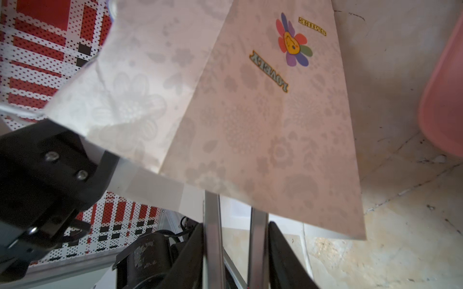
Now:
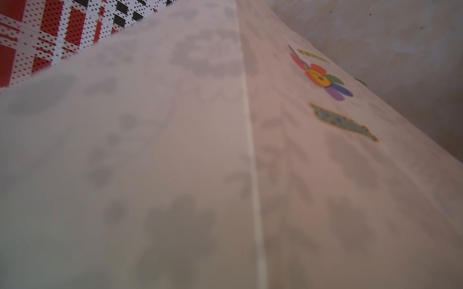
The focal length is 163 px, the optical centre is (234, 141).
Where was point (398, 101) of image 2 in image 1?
[394, 26]
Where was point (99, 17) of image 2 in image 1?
out of view
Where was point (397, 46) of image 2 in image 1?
out of view
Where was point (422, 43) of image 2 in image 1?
out of view
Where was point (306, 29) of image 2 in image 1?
out of view
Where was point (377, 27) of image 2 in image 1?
out of view
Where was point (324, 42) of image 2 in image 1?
out of view
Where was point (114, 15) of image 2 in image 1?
out of view
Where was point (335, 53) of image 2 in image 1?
out of view
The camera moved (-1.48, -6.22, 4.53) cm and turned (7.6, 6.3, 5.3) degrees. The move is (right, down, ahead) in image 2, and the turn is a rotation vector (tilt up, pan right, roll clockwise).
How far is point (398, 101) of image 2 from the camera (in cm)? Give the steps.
Match in image 1: (394, 26)
Lens distortion: small, but non-square pixels can throw off triangulation
Depth by eye ≈ 13.9 cm
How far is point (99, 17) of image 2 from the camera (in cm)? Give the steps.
Match in image 1: out of view, so can't triangulate
Depth by eye ≈ 36.7 cm
